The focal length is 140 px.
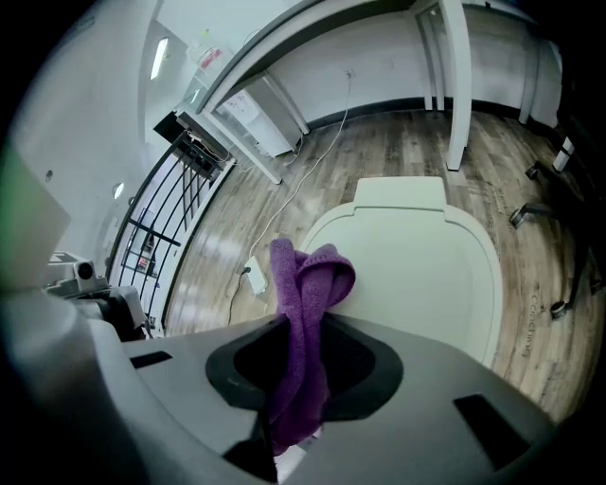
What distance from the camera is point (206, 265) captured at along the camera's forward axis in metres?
1.20

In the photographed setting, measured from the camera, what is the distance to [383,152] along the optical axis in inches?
26.53

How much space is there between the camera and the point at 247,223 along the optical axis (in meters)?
1.07

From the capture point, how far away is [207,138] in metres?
1.76

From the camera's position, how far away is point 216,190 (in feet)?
6.62

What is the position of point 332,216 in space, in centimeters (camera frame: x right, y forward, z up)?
(3.1, 16.5, 3.2)

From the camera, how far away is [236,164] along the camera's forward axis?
215.3cm

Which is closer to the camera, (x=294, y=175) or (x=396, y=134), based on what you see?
(x=396, y=134)

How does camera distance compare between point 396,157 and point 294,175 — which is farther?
point 294,175

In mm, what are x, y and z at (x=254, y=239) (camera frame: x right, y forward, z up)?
(-348, 939, 29)

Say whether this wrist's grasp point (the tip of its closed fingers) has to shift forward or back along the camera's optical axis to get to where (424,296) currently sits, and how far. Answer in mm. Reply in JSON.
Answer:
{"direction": "back", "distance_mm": 21}

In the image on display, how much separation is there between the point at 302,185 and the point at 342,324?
92.8 cm

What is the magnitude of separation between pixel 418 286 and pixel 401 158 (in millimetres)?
804

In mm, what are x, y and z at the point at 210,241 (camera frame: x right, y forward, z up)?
(-1012, 1369, 25)

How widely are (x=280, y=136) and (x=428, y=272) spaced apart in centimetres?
142.5

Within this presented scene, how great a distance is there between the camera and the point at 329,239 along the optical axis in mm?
152

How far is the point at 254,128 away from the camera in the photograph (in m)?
1.04

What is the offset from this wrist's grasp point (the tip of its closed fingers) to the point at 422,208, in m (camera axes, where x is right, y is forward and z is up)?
(0.119, 0.007, 0.086)

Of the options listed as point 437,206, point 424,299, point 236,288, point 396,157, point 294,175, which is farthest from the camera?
point 294,175

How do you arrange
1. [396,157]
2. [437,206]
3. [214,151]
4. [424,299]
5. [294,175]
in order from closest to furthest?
[424,299] → [437,206] → [396,157] → [294,175] → [214,151]

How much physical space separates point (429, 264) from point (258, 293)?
2.448 ft

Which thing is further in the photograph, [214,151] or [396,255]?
[214,151]

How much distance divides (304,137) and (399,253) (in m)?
1.53

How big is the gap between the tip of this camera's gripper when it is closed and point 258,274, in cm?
69.1

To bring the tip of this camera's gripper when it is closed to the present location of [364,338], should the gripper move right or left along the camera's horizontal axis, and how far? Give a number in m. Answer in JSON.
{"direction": "right", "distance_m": 0.038}

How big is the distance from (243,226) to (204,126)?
229.2 cm

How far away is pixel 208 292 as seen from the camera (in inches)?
39.74
